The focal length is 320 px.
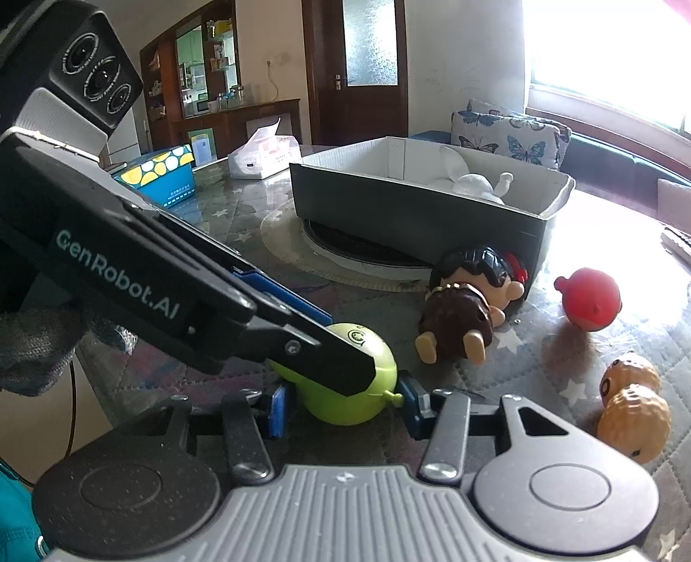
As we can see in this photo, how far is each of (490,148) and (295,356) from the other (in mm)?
1646

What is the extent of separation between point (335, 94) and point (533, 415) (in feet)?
8.976

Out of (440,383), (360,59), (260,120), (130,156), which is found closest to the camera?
(440,383)

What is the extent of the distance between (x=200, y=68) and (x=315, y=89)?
2.723m

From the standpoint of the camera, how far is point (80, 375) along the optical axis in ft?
0.584

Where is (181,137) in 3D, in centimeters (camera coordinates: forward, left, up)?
(214.6, 135.4, 134.0)

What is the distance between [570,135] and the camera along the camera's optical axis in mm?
1184

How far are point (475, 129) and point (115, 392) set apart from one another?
173.2 cm

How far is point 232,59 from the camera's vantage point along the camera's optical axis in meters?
2.446

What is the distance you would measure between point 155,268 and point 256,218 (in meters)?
0.335

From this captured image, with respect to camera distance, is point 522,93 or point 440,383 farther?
point 522,93

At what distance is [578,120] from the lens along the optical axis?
156.8 cm

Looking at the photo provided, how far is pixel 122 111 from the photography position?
0.361 ft

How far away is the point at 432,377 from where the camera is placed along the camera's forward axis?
17.8 centimetres

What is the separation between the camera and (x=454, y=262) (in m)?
0.191

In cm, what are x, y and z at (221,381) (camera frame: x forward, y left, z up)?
(17.9, 7.5, -4.9)

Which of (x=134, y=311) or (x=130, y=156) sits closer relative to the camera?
(x=134, y=311)

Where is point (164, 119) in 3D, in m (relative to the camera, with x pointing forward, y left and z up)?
(3.388, 2.504, 2.487)

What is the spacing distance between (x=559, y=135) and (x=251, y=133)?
252.4cm

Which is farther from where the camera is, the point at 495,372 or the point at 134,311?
the point at 495,372

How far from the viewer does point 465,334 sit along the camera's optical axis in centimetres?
15.6

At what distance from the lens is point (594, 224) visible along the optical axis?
0.347 m

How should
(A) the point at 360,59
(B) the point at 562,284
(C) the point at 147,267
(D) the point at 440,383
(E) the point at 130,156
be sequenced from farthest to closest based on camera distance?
(E) the point at 130,156, (A) the point at 360,59, (B) the point at 562,284, (D) the point at 440,383, (C) the point at 147,267
